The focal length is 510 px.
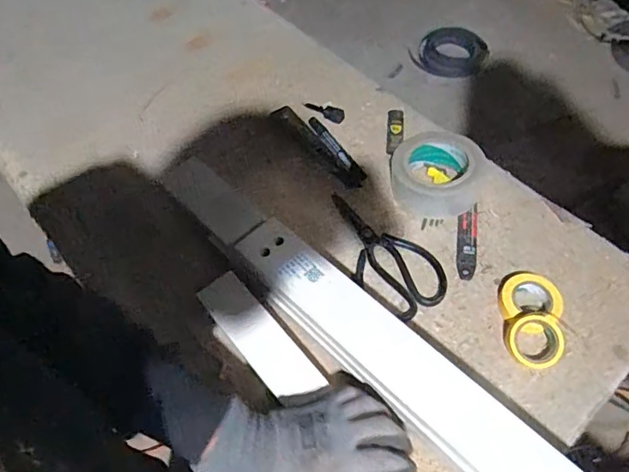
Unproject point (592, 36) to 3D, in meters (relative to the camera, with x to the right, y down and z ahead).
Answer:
(1.162, -0.833, 2.111)

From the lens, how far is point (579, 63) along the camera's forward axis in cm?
212.6

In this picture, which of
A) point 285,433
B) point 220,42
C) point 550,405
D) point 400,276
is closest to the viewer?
point 285,433

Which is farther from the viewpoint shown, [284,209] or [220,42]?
[220,42]

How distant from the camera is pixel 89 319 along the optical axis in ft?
1.284

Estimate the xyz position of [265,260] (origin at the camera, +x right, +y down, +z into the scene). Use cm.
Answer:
(-5.3, 2.7, 55.8)

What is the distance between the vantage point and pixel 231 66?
0.836 metres

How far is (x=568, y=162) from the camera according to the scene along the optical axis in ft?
5.930

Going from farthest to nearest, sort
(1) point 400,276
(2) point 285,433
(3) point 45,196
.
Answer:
(3) point 45,196, (1) point 400,276, (2) point 285,433

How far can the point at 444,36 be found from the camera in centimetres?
204.4

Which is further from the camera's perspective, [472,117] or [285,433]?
[472,117]

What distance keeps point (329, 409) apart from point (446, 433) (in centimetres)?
11.3

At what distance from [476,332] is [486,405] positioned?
11.3 centimetres

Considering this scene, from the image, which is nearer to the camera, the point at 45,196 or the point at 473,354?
the point at 473,354

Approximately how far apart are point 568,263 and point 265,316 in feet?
1.186

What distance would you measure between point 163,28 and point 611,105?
6.230ft

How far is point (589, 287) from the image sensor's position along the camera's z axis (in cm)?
58.3

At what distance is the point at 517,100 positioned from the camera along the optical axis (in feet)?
6.276

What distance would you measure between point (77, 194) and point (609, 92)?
2.140m

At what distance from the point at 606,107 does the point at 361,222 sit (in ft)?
6.218

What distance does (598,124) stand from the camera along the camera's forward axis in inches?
81.44

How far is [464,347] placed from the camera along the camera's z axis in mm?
551

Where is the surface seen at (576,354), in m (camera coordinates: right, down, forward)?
(0.281, 0.127, 0.542)
